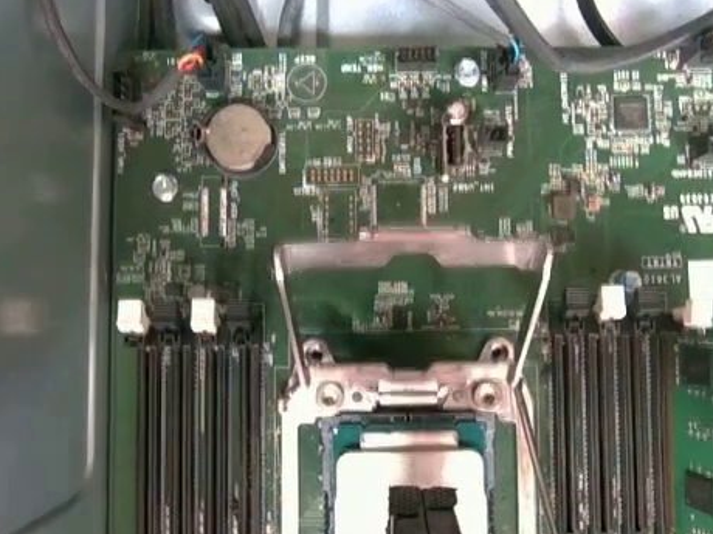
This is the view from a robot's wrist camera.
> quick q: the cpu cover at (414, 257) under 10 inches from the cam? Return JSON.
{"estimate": true}
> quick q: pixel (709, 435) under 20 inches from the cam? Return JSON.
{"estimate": true}
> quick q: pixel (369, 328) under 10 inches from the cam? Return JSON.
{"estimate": true}
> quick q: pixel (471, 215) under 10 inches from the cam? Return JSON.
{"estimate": true}
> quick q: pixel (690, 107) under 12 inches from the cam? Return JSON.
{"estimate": true}
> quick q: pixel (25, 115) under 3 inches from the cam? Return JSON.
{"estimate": false}
